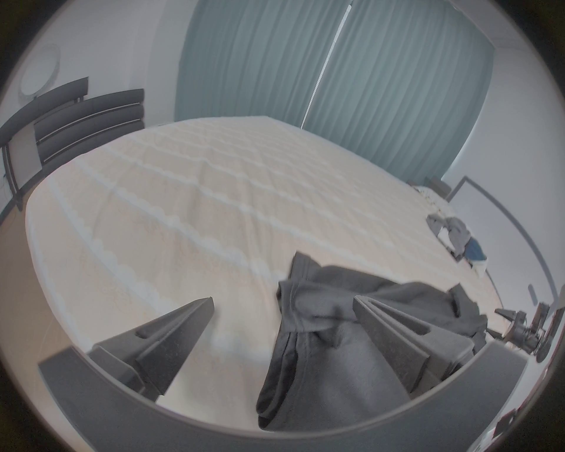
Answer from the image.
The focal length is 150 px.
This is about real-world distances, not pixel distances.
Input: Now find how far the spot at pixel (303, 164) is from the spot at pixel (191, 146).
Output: approx. 299 mm
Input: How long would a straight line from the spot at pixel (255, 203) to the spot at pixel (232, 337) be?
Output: approx. 175 mm
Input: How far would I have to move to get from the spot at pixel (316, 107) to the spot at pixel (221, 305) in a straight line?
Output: approx. 1626 mm
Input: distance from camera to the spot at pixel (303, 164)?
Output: approx. 418 mm
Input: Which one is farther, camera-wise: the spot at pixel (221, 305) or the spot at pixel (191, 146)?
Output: the spot at pixel (191, 146)
